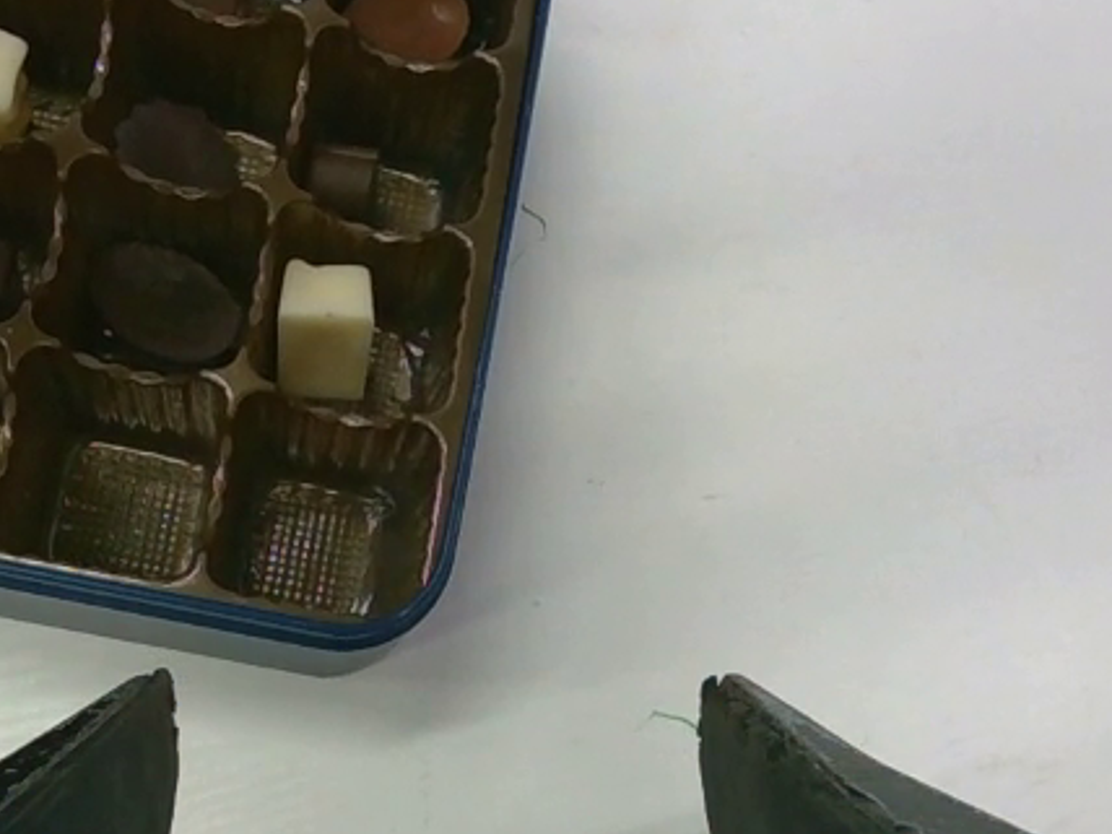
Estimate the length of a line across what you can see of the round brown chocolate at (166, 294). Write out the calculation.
Real span: about 2.3 cm
Edges: (140, 348), (185, 258)
Apparent span = sqrt((185 - 140)^2 + (348 - 258)^2) = 101 px
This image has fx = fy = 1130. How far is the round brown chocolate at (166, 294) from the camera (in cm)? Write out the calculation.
Depth = focal length * real span / apparent span = 1130 * 2.3 / 101 = 25.7 cm
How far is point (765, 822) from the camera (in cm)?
11.7
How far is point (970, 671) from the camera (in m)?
0.292
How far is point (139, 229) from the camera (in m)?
0.247
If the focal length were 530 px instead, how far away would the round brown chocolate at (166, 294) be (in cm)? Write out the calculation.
Depth = focal length * real span / apparent span = 530 * 2.3 / 101 = 12.1 cm
